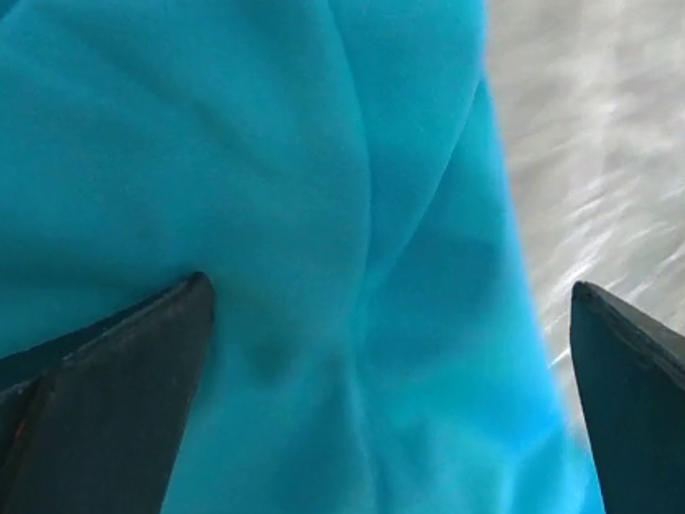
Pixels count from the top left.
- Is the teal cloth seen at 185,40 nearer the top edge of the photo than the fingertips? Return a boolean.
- True
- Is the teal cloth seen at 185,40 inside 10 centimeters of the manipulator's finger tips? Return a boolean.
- True
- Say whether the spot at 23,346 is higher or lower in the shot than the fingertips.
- Lower
